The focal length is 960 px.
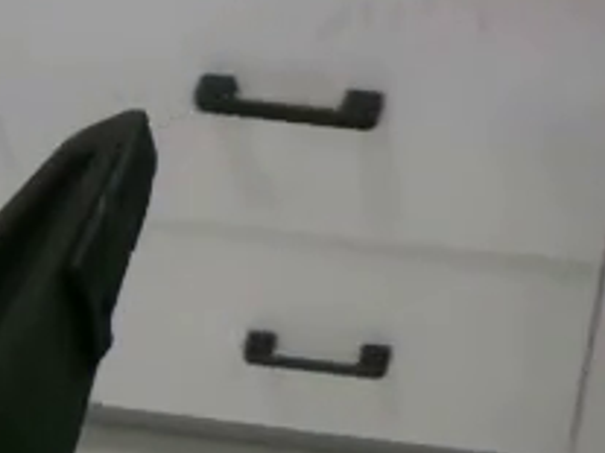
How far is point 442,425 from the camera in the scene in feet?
2.325

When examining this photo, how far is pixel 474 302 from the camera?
0.613 metres

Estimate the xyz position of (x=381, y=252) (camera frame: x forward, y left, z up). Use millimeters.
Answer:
(607, -51, -17)

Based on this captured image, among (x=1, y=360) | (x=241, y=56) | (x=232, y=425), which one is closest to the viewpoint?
(x=1, y=360)

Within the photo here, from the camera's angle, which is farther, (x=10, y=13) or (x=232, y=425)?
(x=232, y=425)

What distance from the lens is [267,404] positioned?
749mm

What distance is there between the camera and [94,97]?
589 millimetres

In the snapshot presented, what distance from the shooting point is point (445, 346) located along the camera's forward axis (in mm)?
648

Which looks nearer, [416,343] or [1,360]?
[1,360]

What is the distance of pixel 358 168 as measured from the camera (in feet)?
1.856

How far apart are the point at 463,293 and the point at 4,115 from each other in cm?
30.7

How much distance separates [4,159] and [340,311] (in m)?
0.238

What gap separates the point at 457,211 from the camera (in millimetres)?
568

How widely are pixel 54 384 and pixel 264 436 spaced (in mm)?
766

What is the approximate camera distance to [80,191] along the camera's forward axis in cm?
11.5

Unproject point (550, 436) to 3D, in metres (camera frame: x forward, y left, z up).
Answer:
(0.687, -0.182, -0.155)

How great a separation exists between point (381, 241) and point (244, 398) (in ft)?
0.713

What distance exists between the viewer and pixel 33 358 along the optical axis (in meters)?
0.097

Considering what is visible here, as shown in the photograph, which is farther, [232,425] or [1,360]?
[232,425]

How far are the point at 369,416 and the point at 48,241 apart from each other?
635 millimetres

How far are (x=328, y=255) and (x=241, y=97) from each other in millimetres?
127

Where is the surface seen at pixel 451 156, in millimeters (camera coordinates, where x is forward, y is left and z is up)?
(541, -86, 40)

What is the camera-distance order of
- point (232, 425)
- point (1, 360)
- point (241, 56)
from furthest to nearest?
1. point (232, 425)
2. point (241, 56)
3. point (1, 360)
